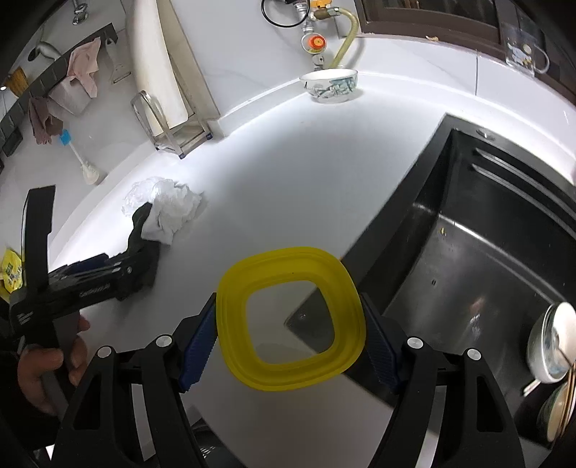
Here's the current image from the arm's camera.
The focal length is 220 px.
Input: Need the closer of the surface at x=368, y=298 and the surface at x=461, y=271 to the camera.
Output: The surface at x=368, y=298.
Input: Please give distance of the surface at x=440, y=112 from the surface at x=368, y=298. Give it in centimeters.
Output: Around 40.2 centimeters.
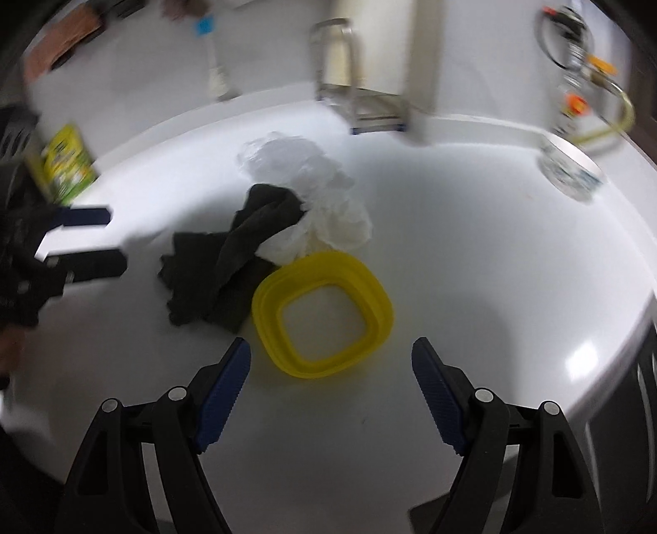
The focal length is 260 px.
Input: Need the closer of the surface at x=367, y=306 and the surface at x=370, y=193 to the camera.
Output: The surface at x=367, y=306.
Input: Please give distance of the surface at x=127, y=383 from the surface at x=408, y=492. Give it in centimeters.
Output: Around 19.1 centimeters.
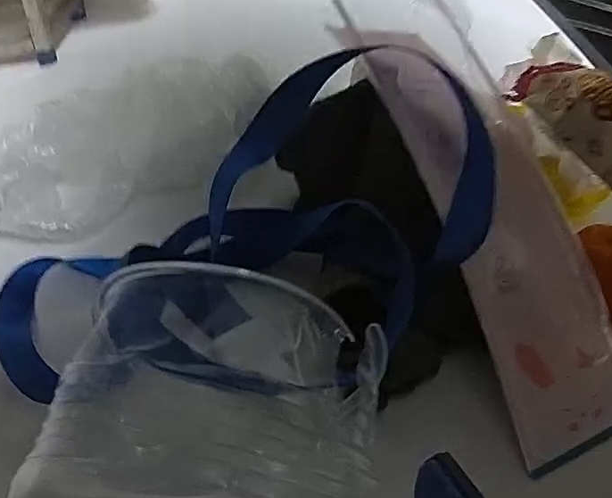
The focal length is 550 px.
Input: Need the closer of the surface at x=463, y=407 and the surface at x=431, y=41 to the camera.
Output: The surface at x=463, y=407.
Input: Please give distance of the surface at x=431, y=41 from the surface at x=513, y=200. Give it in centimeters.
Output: Around 6.5 centimeters.
